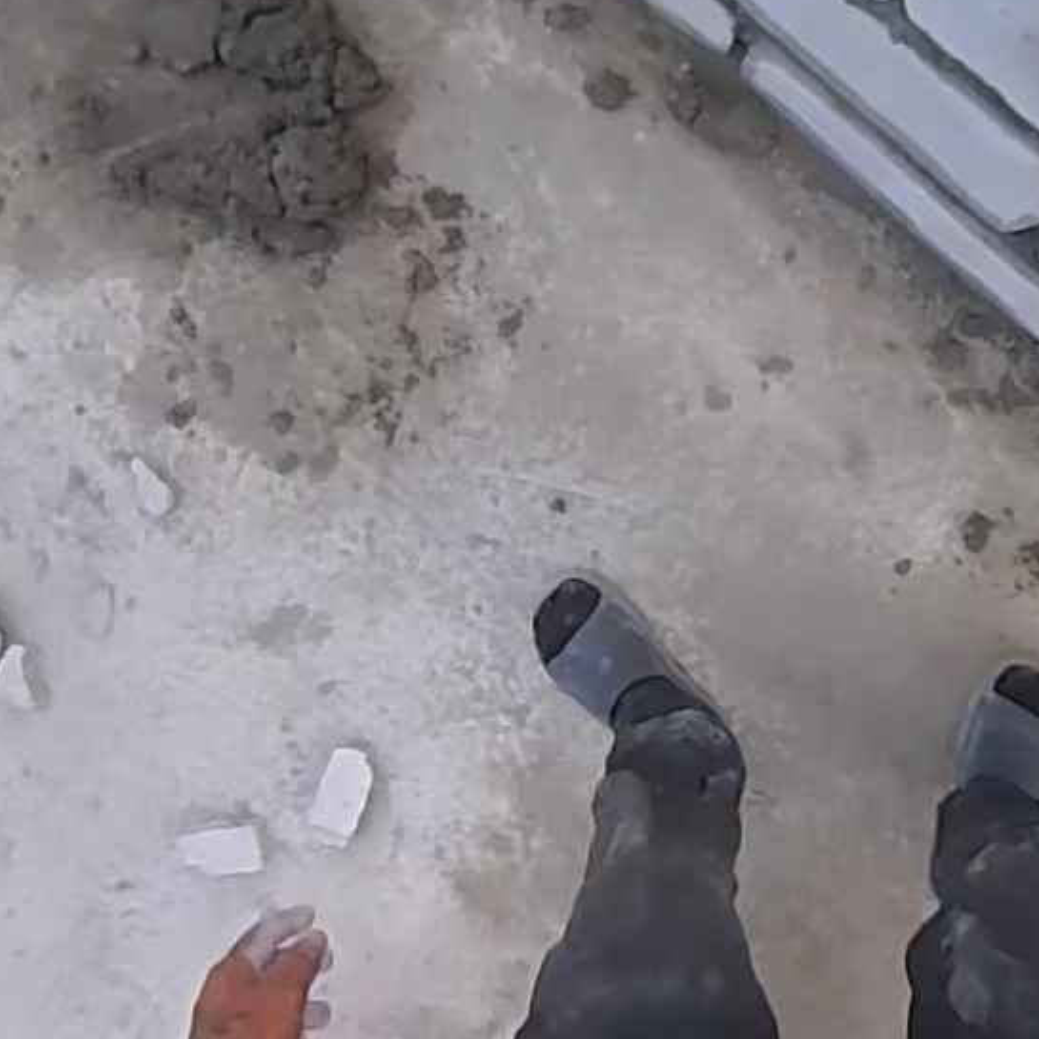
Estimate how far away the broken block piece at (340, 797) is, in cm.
115.8
